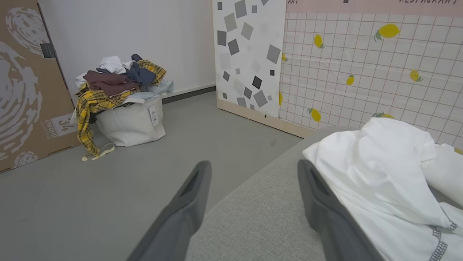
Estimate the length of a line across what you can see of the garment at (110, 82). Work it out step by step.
Real size ≈ 10.6 cm
Edge pixels: (109, 96), (112, 74)
Apparent size = √((112 - 109)² + (96 - 74)²) = 22 px
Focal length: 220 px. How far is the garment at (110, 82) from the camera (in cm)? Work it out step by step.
Distance = focal length · real size / apparent size = 220 · 10.6 / 22 = 106.0 cm
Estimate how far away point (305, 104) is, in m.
1.197
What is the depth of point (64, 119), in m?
1.170
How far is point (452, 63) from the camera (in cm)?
74.2
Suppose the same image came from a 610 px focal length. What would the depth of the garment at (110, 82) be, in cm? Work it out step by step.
Distance = focal length · real size / apparent size = 610 · 10.6 / 22 = 293.9 cm
